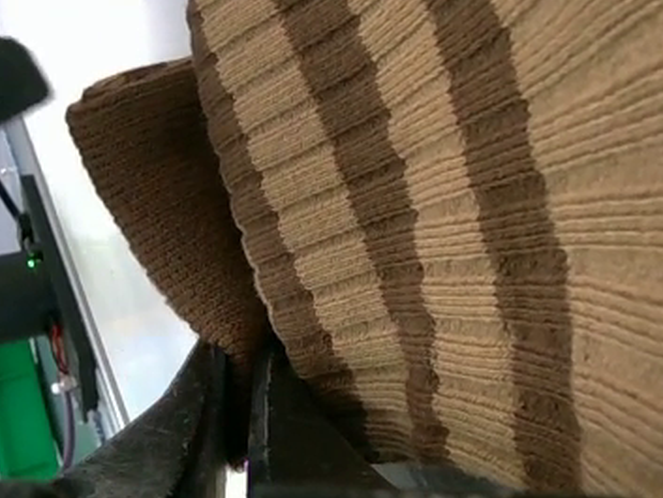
Measured in 3D, the distance from the spot at x=598, y=235 to the spot at x=440, y=431 is 0.04 meters.
In this photo, of the spot at x=592, y=373 and the spot at x=348, y=386, the one closer to the camera is the spot at x=592, y=373.
From the viewpoint of this photo, the spot at x=598, y=235 is 0.07 meters away.
The image puts the spot at x=543, y=46 at a depth of 0.07 meters.
For the spot at x=325, y=393 versus the spot at x=164, y=280, the deeper object is the spot at x=164, y=280.
The vector from the spot at x=543, y=46 to the spot at x=325, y=393 has a length of 0.07 meters.
In the real scene, the spot at x=164, y=280 and the spot at x=592, y=373 are separated by 0.09 meters, point to point.
